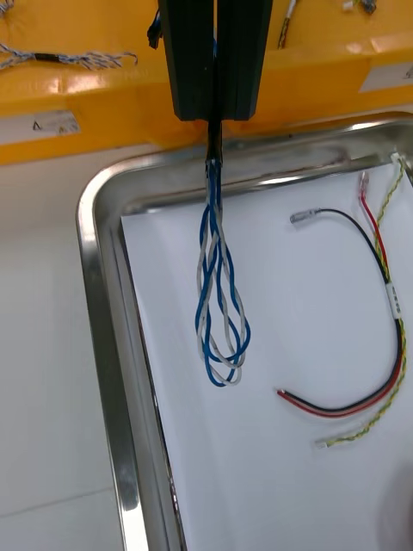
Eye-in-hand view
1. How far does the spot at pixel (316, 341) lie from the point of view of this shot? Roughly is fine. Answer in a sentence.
The distance from the camera to the spot at pixel (316, 341) is 8 inches.
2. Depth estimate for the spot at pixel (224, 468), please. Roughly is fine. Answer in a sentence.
In this image, the depth of the spot at pixel (224, 468) is roughly 7 inches.
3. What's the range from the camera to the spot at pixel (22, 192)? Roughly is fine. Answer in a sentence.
From the lens, the spot at pixel (22, 192) is about 9 inches away.
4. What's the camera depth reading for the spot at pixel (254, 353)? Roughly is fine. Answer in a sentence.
The camera sees the spot at pixel (254, 353) at a depth of 8 inches.
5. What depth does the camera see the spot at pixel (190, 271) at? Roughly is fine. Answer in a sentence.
The photo places the spot at pixel (190, 271) at a depth of 9 inches.
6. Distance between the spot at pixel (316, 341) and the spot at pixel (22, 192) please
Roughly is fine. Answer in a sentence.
In the real scene, the spot at pixel (316, 341) and the spot at pixel (22, 192) are separated by 9 inches, point to point.
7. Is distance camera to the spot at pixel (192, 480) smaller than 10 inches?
yep
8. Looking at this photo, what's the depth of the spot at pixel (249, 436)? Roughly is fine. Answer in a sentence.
The photo places the spot at pixel (249, 436) at a depth of 8 inches.
